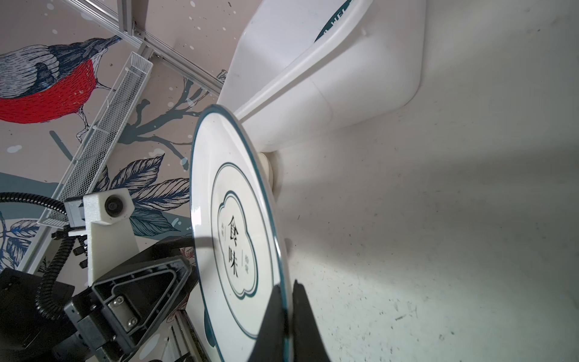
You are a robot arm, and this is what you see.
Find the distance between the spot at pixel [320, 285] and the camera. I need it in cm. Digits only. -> 27
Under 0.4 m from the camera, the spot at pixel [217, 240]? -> yes
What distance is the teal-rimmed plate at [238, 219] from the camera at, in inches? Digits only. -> 6
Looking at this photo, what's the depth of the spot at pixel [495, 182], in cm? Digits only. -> 17
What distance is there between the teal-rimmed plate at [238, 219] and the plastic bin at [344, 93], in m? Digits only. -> 0.19
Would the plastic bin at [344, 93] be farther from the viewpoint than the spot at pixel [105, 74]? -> no
